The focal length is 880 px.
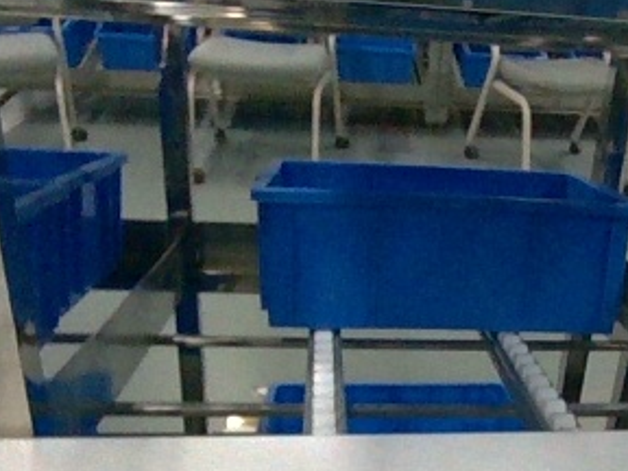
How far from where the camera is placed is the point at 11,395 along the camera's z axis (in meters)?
0.63

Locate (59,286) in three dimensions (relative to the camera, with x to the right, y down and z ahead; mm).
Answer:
(-284, 62, 1054)

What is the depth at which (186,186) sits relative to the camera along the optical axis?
132.2cm

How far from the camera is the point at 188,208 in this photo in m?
1.34

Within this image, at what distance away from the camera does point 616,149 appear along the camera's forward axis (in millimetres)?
1275

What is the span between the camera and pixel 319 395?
867 mm

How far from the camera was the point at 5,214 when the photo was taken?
600 millimetres

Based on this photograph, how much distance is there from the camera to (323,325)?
1075 millimetres

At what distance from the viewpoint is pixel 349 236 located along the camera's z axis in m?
1.04

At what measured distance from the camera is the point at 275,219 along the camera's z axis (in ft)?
3.42
